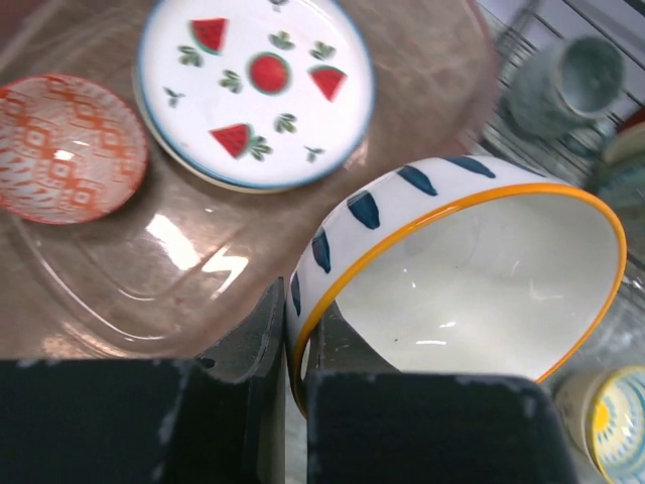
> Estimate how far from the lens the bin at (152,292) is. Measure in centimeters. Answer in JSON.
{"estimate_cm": 35.7}
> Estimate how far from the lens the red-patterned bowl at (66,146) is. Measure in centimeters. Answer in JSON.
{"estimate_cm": 33.9}
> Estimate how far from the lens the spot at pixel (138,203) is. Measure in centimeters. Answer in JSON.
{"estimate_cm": 36.3}
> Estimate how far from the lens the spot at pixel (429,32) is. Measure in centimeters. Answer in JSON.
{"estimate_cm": 47.5}
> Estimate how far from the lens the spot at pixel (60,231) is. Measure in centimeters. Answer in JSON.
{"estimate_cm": 34.3}
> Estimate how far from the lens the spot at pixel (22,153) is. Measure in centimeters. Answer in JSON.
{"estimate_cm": 32.1}
